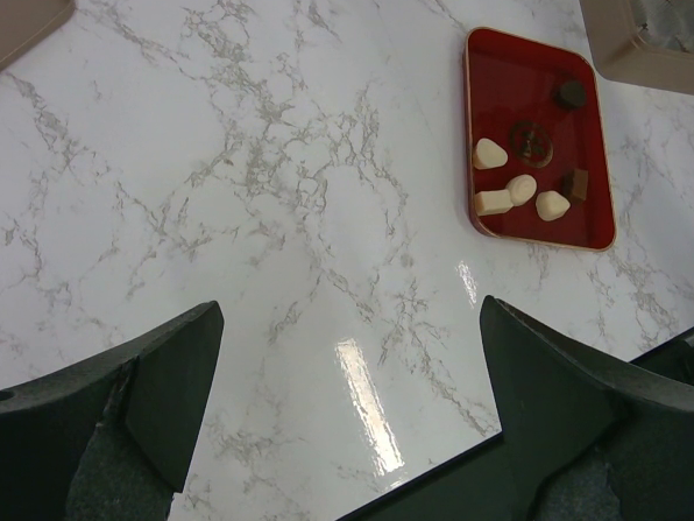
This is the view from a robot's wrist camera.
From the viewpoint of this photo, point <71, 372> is 89mm away.
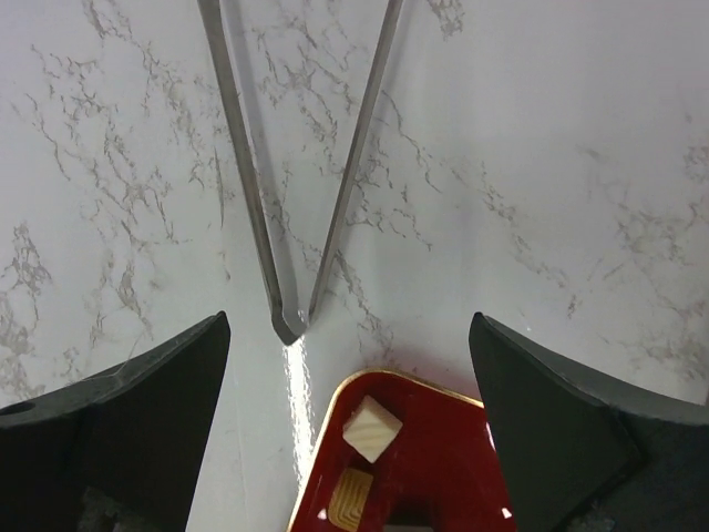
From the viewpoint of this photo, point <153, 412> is 95mm away.
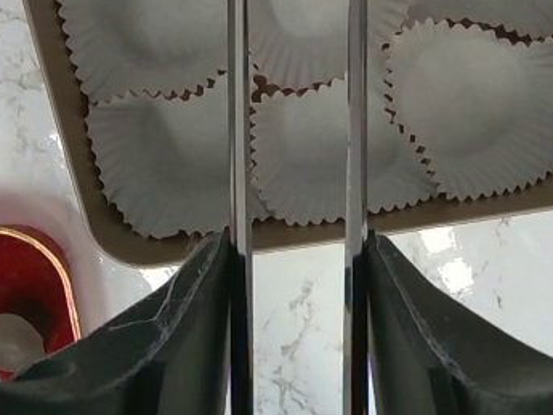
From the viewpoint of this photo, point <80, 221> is 281mm away.
